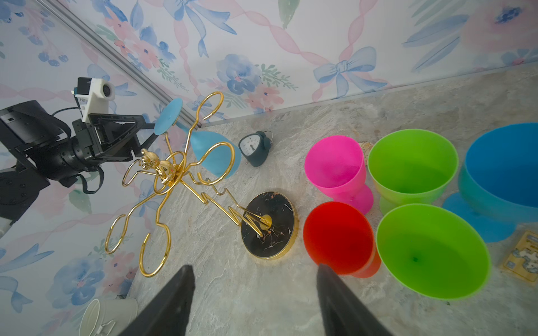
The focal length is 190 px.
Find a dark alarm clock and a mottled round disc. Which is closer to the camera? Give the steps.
Dark alarm clock: at (255, 145), depth ~ 56.1 cm
Mottled round disc: at (269, 246), depth ~ 43.1 cm
Comparison: 43.1 < 56.1
Closer to the camera: mottled round disc
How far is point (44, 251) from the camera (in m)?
0.55
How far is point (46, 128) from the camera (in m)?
0.32
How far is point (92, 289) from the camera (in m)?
0.65
